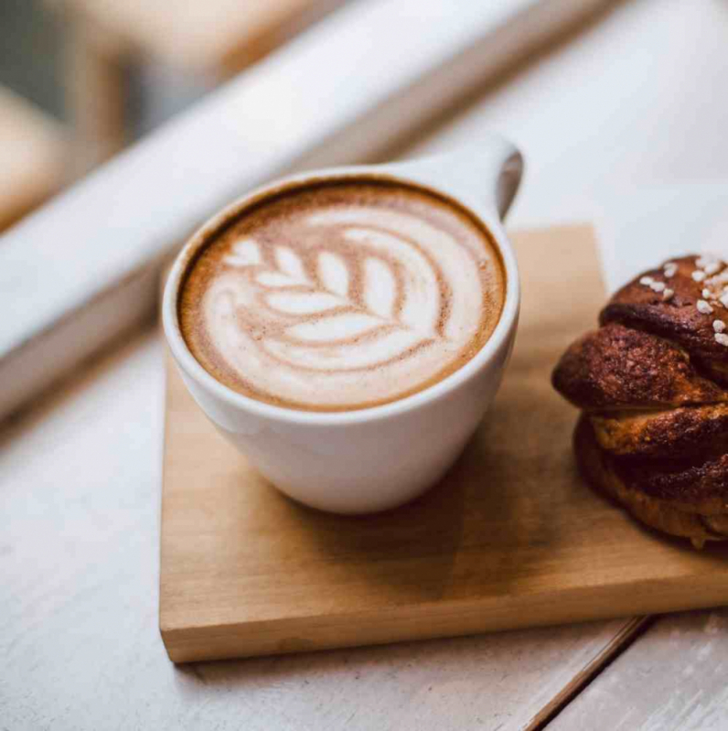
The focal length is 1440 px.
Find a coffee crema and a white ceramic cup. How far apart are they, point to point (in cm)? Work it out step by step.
Coffee crema: at (343, 295), depth ≈ 37.0 cm
White ceramic cup: at (393, 427), depth ≈ 33.8 cm
Gap across the image ≈ 3.5 cm
Depth gap = 37.0 - 33.8 = 3.2 cm
Distance = sqrt(gap across the image^2 + depth gap^2) = sqrt(3.5^2 + 3.2^2) = 4.7 cm
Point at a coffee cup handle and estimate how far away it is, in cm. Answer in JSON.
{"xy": [473, 171], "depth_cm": 39.4}
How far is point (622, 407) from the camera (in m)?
0.36
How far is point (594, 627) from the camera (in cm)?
37.2
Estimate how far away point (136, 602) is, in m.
0.39
